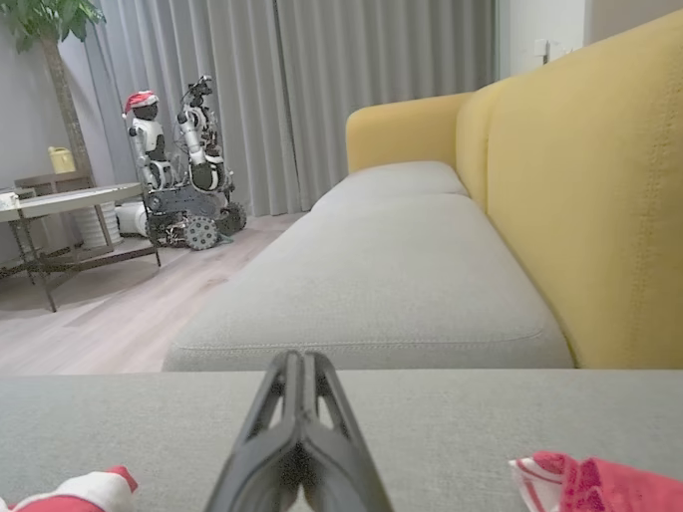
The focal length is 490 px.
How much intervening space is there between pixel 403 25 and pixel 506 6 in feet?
2.410

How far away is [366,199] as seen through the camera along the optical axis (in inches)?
64.49

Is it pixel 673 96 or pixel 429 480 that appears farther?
pixel 673 96

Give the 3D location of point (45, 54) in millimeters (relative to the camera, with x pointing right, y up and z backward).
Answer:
(-1936, 1322, -3227)

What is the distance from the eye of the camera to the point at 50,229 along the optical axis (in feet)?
9.711

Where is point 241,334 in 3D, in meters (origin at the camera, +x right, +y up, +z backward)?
(-0.141, -0.110, -0.678)

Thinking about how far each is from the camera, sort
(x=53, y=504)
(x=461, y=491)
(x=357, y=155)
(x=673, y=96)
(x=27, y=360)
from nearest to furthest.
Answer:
(x=53, y=504)
(x=461, y=491)
(x=673, y=96)
(x=27, y=360)
(x=357, y=155)

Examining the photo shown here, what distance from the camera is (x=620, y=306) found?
1.836 feet

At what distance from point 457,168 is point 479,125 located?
0.860 meters

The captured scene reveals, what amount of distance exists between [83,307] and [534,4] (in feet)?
7.755

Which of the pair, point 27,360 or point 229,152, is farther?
point 229,152

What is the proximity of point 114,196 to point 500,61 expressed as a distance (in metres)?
2.478

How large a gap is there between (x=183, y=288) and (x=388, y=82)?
2225mm

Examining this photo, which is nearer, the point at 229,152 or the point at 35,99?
the point at 35,99

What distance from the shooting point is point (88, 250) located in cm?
326.1

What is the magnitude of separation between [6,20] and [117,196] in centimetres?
167.5

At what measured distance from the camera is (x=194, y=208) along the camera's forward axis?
312.0 centimetres

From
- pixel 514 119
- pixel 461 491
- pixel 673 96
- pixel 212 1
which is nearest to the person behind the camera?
pixel 461 491

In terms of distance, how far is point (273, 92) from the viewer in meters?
3.760

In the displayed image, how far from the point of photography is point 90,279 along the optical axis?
2548 mm

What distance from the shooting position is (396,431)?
0.350 meters

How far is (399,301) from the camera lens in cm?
69.5

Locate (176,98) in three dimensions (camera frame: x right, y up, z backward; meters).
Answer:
(-1.263, 1.201, -3.857)
